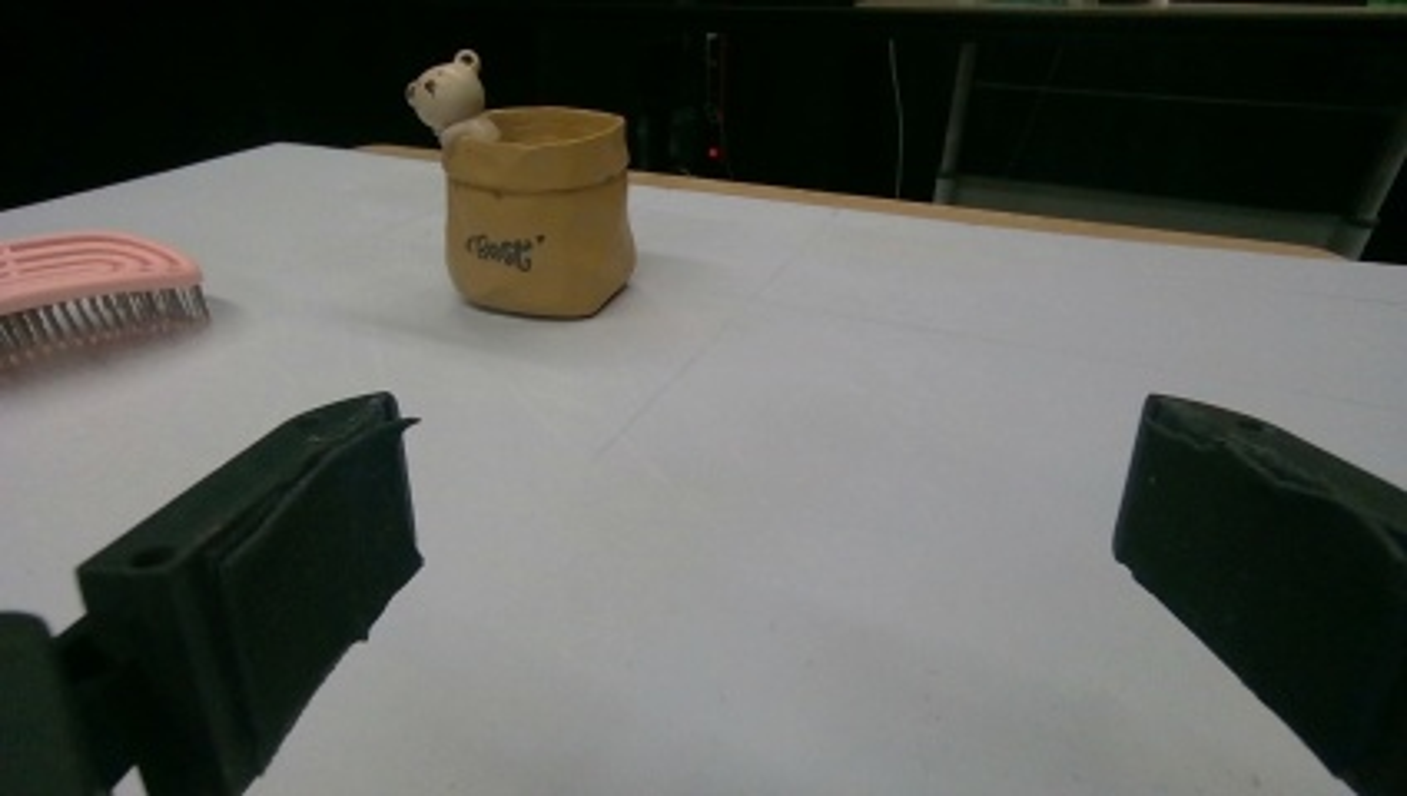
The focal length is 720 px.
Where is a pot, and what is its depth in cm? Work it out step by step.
Pixel: (542, 213)
Edges: (446, 187), (629, 179)
Span in the image = sqrt((629 - 446)^2 + (187 - 179)^2) = 183 px
Physical span ≈ 7.6 cm
Depth = focal length * physical span / span in the image = 720 * 7.6 / 183 = 29.9 cm
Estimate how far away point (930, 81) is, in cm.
158.7
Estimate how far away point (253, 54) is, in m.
1.271
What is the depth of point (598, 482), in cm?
22.2
